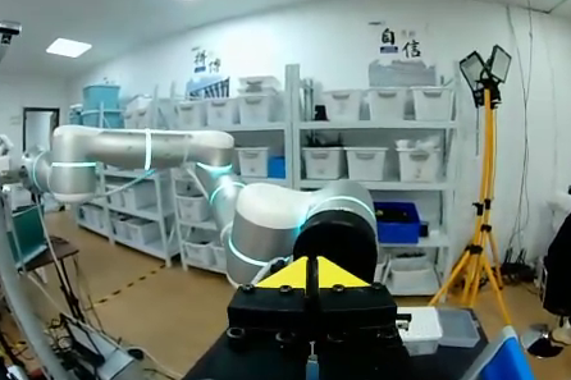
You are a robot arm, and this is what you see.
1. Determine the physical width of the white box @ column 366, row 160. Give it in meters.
Probably around 0.255 meters.
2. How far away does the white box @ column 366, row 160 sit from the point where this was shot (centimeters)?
Roughly 180.9 centimeters.
